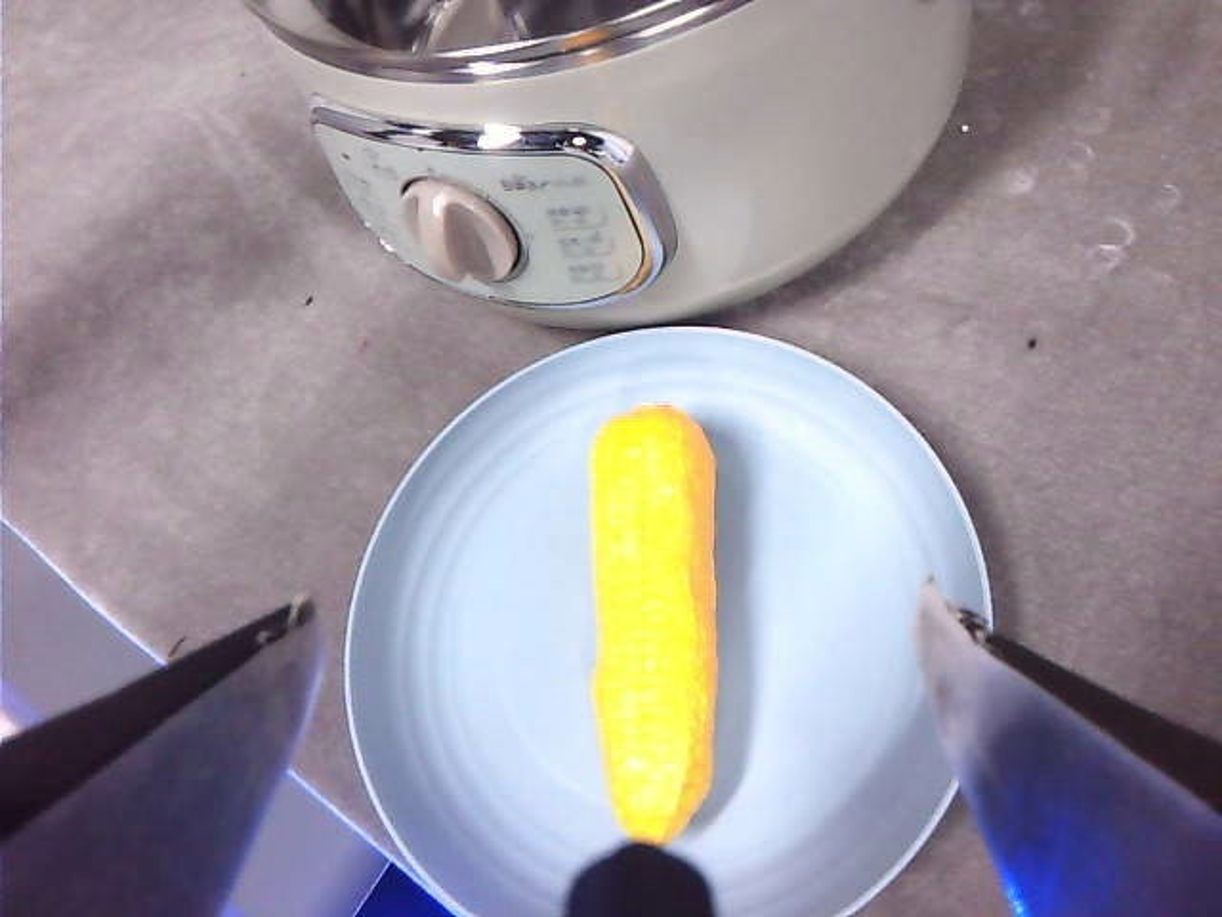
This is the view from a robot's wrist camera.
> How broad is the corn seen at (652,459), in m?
0.035 m wide.
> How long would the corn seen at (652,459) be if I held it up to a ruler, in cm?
It comes to about 12.8 cm.
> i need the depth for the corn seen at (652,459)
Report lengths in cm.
It's roughly 26.3 cm from the lens.
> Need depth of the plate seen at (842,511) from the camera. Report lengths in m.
The camera is 0.283 m from the plate seen at (842,511).
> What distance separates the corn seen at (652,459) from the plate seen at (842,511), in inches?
Roughly 2.7 in.
